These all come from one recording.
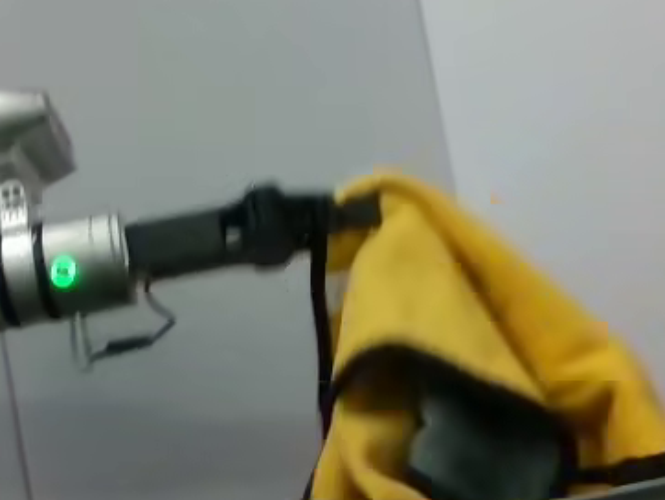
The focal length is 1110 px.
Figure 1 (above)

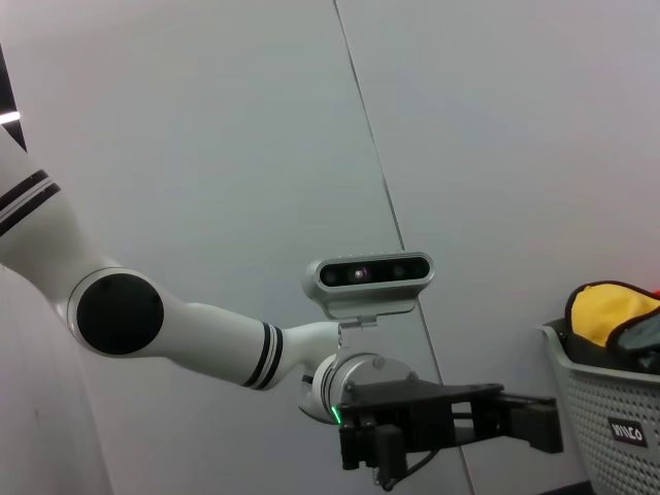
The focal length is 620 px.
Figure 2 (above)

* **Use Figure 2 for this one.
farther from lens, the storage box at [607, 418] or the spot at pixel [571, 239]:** The spot at pixel [571, 239]
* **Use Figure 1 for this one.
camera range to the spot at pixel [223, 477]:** 79 cm
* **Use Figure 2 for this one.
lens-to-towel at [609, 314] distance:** 61 cm
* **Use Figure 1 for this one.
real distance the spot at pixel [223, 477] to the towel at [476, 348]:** 29 cm
